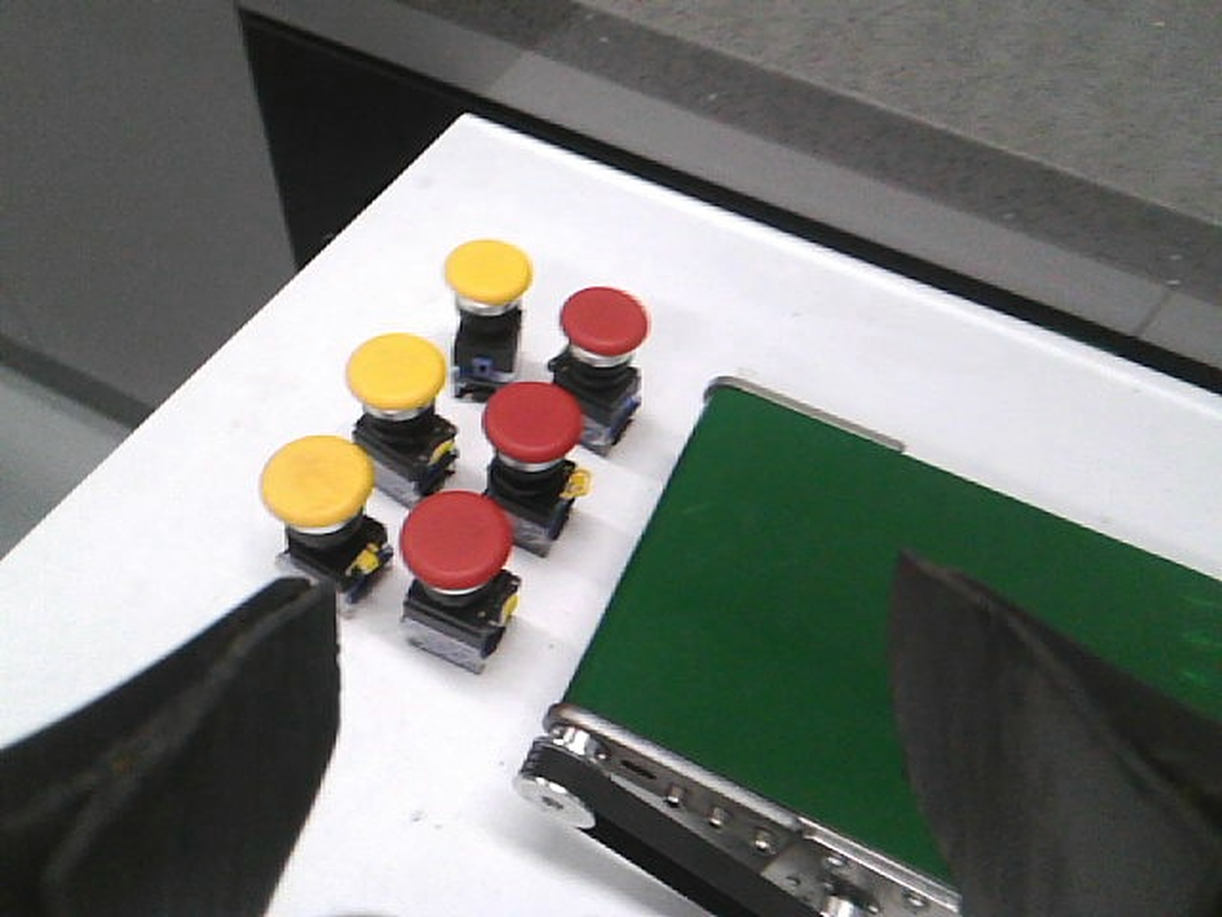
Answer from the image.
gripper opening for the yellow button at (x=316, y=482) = 1.5 inches
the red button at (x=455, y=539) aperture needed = 1.5 inches
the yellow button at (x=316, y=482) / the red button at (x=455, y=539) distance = 2.1 inches
